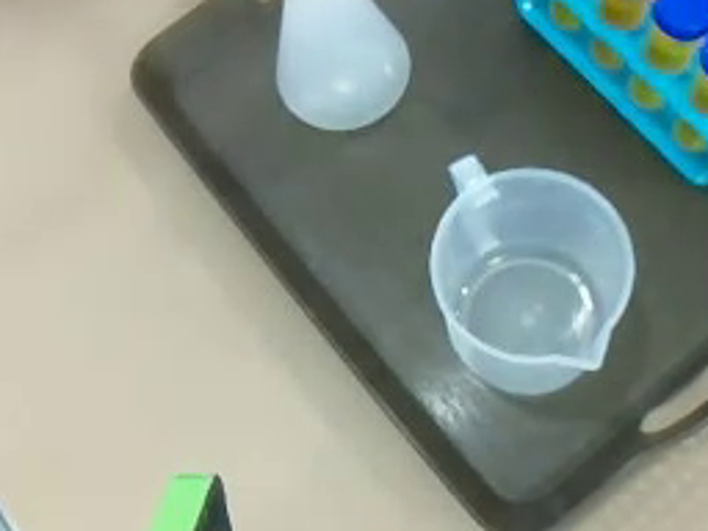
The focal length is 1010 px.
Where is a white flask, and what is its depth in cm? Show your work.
Pixel: (338, 59)
Opposite edges: (279, 27), (389, 20)
Apparent size = √((389 - 279)² + (27 - 20)²) = 110 px
True size ≈ 6.4 cm
Distance from the camera = focal length · true size / apparent size = 1010 · 6.4 / 110 = 58.8 cm
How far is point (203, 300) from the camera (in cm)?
58.5
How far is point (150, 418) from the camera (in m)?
0.560
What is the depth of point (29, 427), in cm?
55.8
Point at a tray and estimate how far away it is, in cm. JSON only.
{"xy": [338, 211], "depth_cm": 59.9}
